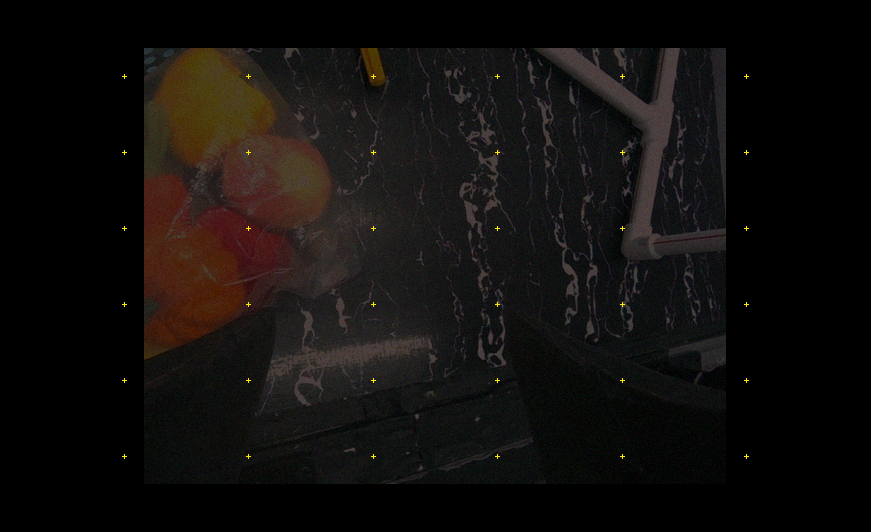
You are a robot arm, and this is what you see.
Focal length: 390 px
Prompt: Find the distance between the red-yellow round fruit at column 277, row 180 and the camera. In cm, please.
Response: around 26.4 cm

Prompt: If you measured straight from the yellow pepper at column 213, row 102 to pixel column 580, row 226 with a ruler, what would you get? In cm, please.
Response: around 45.3 cm

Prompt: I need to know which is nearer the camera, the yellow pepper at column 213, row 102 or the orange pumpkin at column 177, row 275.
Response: the orange pumpkin

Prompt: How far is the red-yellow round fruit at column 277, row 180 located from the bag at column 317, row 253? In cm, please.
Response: around 6.4 cm

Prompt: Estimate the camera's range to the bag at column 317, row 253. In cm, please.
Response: around 30.1 cm

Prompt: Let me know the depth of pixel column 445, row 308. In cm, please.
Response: around 43.6 cm

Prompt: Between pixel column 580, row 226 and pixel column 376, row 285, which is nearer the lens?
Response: pixel column 376, row 285

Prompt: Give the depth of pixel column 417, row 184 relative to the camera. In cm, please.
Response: around 42.5 cm

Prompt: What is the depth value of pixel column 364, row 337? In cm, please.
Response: around 38.7 cm

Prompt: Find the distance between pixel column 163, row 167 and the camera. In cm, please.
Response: around 26.0 cm

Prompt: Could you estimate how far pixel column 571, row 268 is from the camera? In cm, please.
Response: around 53.3 cm

